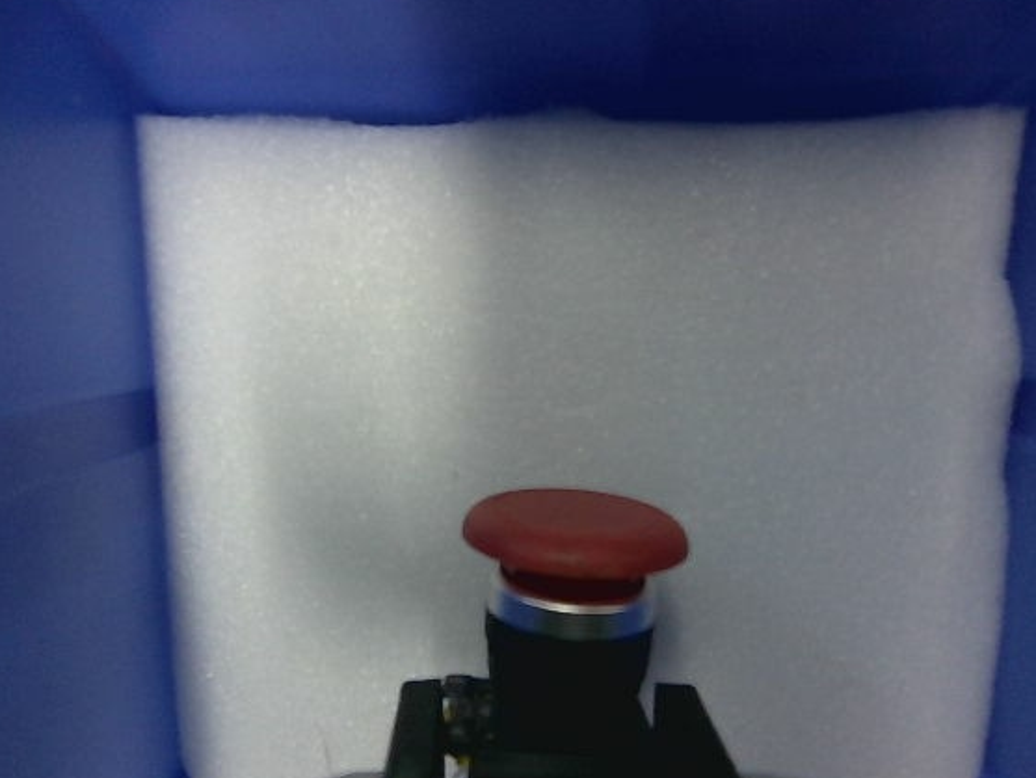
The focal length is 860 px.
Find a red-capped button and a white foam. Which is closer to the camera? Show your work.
Red-capped button: pixel (557, 535), depth ≈ 13.5 cm
White foam: pixel (739, 326), depth ≈ 17.3 cm
Depths: 13.5 < 17.3
Answer: red-capped button
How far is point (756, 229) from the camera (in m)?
0.170
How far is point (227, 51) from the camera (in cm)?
15.4
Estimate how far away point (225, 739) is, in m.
0.185
